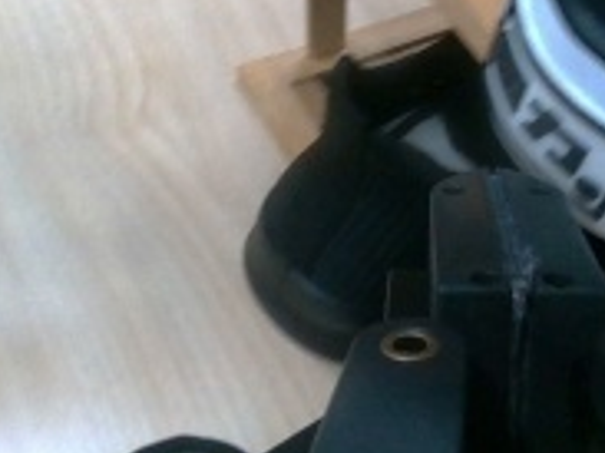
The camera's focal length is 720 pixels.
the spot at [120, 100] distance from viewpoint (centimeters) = 37.0
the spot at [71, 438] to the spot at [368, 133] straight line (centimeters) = 17.3
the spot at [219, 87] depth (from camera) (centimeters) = 37.5
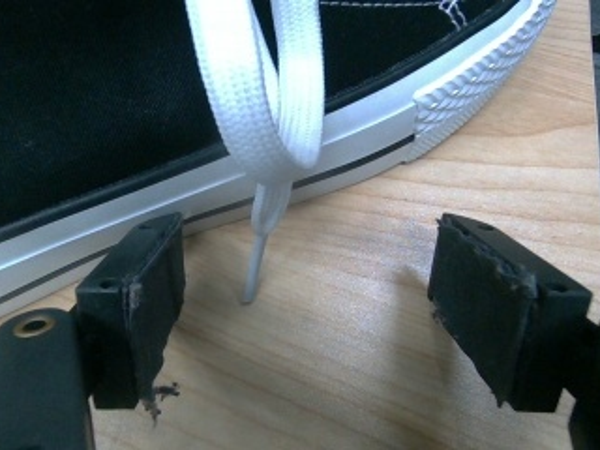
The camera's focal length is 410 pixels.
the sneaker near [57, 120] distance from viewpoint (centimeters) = 7.8
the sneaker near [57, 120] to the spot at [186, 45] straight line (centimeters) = 3.0
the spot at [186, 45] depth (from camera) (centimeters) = 8.2
